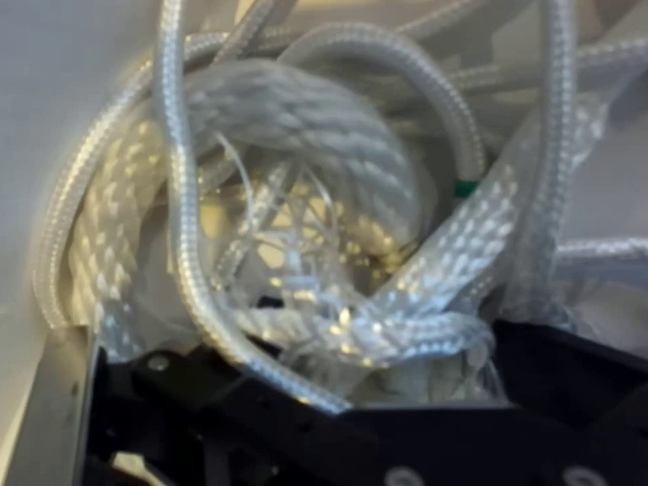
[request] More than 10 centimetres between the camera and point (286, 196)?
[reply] yes
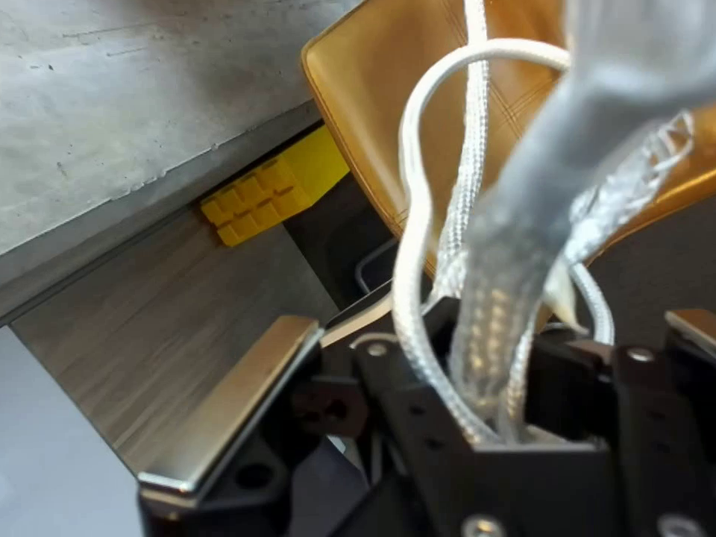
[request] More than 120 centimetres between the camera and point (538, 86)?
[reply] no
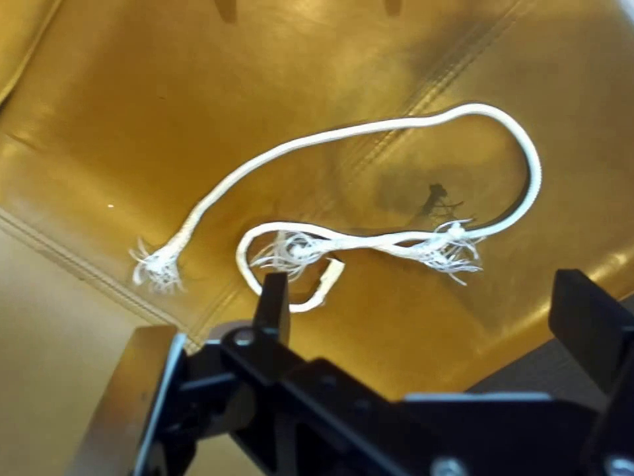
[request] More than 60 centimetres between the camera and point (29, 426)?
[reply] no
